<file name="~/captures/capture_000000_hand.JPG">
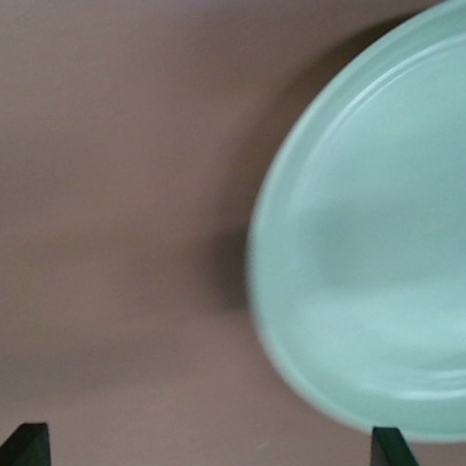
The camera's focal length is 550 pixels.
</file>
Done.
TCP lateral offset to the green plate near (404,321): Right: 8.2 cm
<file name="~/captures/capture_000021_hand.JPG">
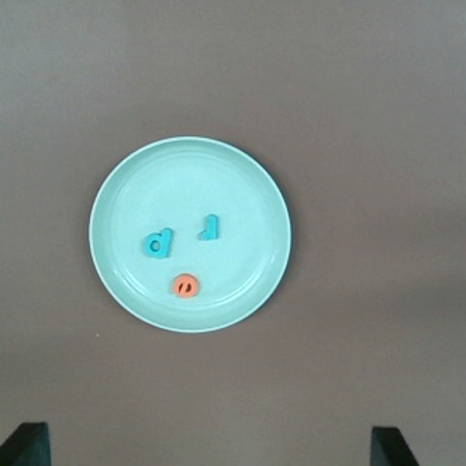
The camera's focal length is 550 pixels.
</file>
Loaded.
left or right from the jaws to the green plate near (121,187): Left
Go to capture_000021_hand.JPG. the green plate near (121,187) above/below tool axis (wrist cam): Up: 6.7 cm
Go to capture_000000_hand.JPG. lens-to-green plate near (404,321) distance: 25.0 cm
